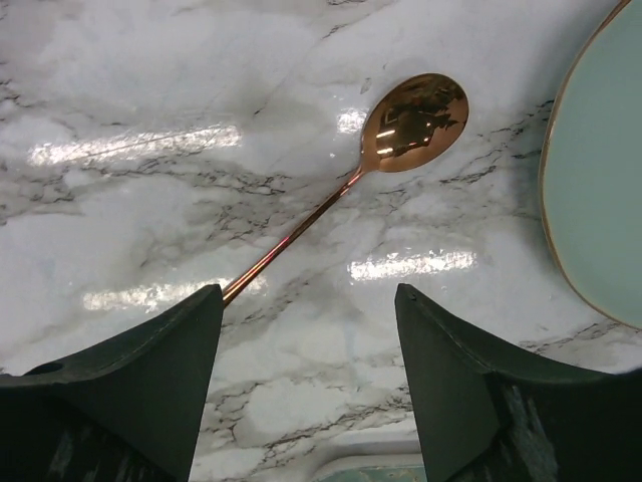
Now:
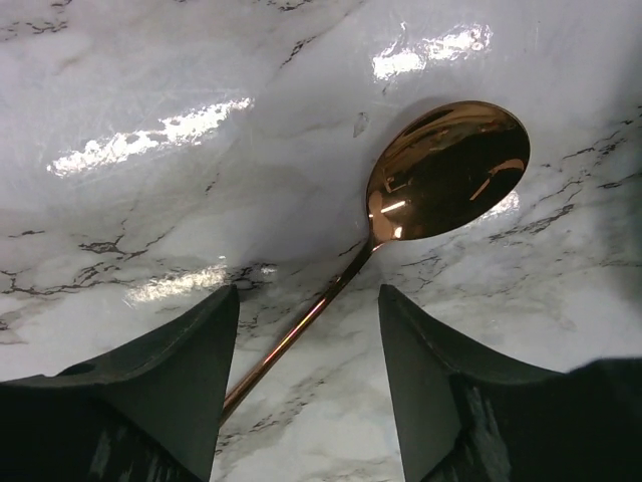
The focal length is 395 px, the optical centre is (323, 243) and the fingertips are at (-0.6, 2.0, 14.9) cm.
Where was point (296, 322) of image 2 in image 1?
[296, 228]
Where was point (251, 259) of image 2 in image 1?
[274, 171]
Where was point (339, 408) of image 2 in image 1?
[316, 309]
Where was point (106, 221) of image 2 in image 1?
[178, 125]
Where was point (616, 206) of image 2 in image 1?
[522, 172]
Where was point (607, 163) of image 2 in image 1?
[517, 140]
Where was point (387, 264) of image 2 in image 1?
[369, 190]
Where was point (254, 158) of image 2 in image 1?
[293, 96]
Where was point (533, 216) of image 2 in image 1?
[469, 170]
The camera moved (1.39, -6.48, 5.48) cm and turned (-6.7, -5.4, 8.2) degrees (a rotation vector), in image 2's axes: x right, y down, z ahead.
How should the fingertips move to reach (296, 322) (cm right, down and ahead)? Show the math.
Match in image 1: (296, 228)
Lens distortion: small
Corrected for the turn = (296, 228) rotated by (6.7, 5.4, -8.2) degrees = (328, 183)
Parallax in y = 183 - 322 = -139 px
Pixels from centre = 183 - 243 = -60 px
Depth = (focal length · move down - pixels from centre · move ahead) / parallax = (395 · (-6.48) - (-60) · 5.48) / (-139) = (-2559.6 - (-328.8)) / (-139) = -2230.8 / (-139) = 16.0 cm
Right of the camera = (x - centre x) · depth / focal length = (296 - 323) · 16.0 / 395 = -1.1 cm
Down from the camera = (y - centre y) · depth / focal length = (322 - 243) · 16.0 / 395 = 3.2 cm
From the fingertips = (right, down, depth) - fingertips = (-1.1, 3.2, 16.0) - (-0.6, 2.0, 14.9) = (-0.5, 1.2, 1.1) cm
Is that point where the fingertips would close? maybe
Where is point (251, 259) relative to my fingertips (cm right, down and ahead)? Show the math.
Match in image 1: (274, 171)
Lens distortion: small
Corrected for the turn = (274, 171) rotated by (6.7, 5.4, -8.2) degrees = (297, 128)
Parallax in y = 128 - 259 = -131 px
Pixels from centre = 128 - 243 = -115 px
Depth = (focal length · move down - pixels from centre · move ahead) / parallax = (395 · (-6.48) - (-115) · 5.48) / (-131) = (-2559.6 - (-630.2)) / (-131) = -1929.4 / (-131) = 14.7 cm
Right of the camera = (x - centre x) · depth / focal length = (251 - 323) · 14.7 / 395 = -2.7 cm
Down from the camera = (y - centre y) · depth / focal length = (259 - 243) · 14.7 / 395 = 0.6 cm
From the fingertips = (right, down, depth) - fingertips = (-2.7, 0.6, 14.7) - (-0.6, 2.0, 14.9) = (-2.1, -1.4, -0.2) cm
Is that point where the fingertips would close? maybe
